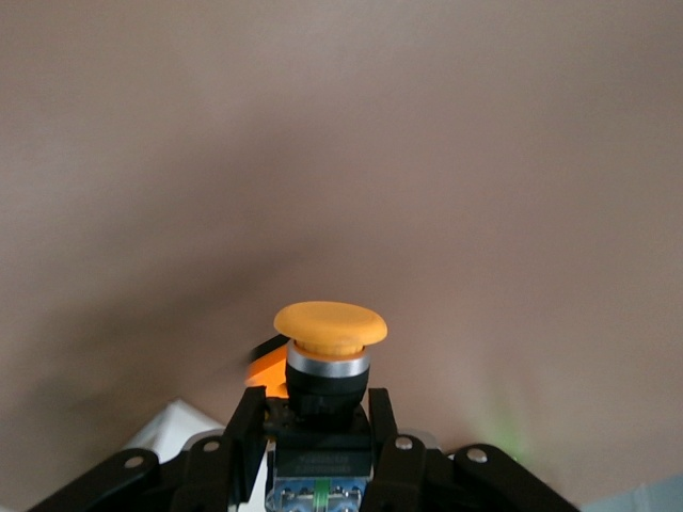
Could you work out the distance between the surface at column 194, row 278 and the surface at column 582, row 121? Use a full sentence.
The 3D distance between the surface at column 194, row 278 and the surface at column 582, row 121 comes to 0.490 m.
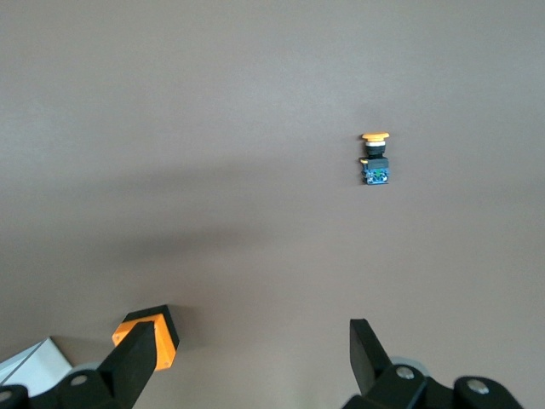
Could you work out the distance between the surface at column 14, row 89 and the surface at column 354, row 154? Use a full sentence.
The 3D distance between the surface at column 14, row 89 and the surface at column 354, row 154 comes to 0.512 m.
